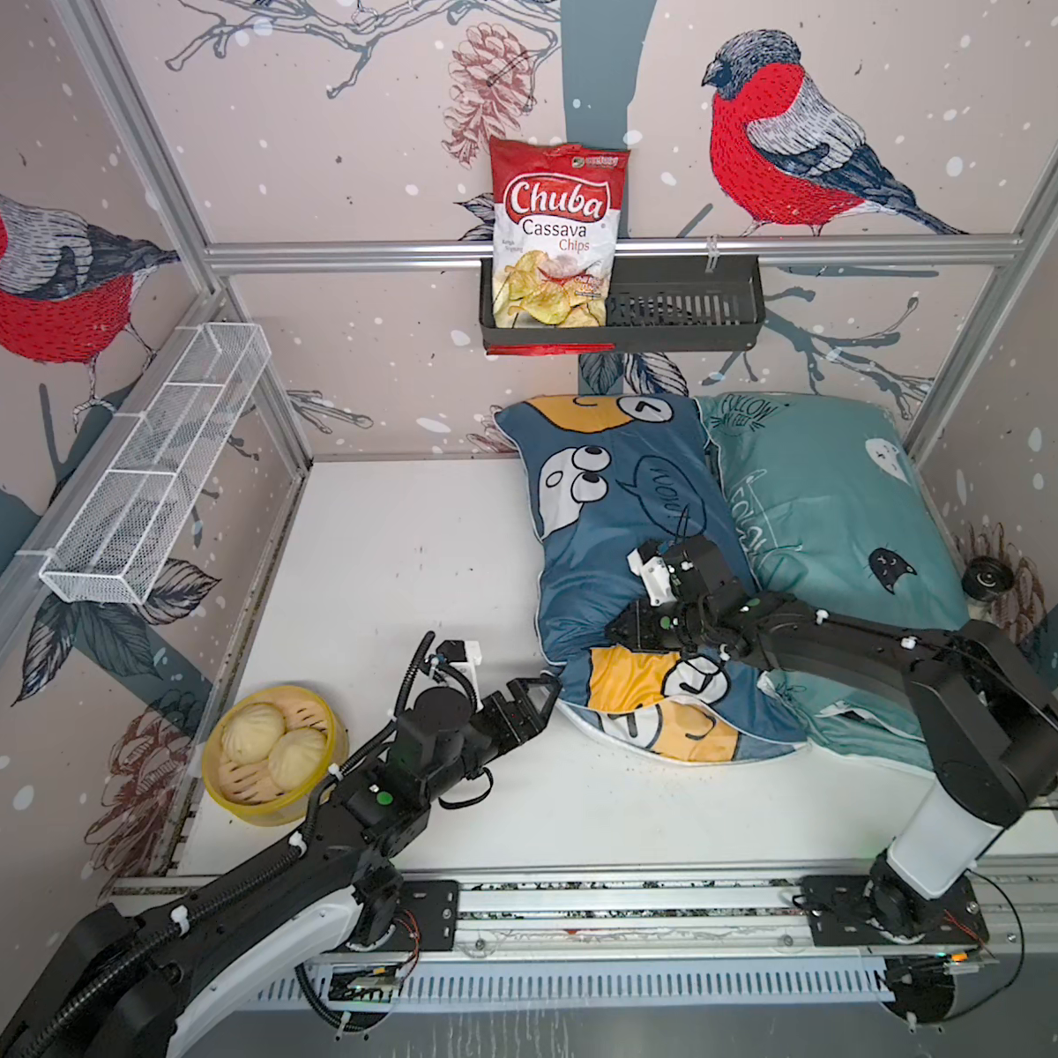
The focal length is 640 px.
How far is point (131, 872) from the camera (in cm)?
80.5
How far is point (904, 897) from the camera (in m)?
0.650
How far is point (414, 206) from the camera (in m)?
0.918
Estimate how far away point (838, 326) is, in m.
1.082
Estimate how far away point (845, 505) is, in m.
0.935
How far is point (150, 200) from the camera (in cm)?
86.0
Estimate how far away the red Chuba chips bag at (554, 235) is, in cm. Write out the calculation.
True size: about 23.8 cm
Edges: (548, 328), (560, 142)
Size in pixels = sqrt((560 - 548)^2 + (328 - 142)^2) = 186 px
Depth = focal length * true size / size in pixels = 640 * 23.8 / 186 = 81.9 cm
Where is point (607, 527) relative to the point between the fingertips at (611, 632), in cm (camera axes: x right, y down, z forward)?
-0.3, -14.6, 4.2
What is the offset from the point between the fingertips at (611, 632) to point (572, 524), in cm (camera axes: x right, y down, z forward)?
-5.4, -15.1, 5.8
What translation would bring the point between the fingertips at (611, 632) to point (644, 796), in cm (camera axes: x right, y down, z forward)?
3.9, 20.3, -6.0
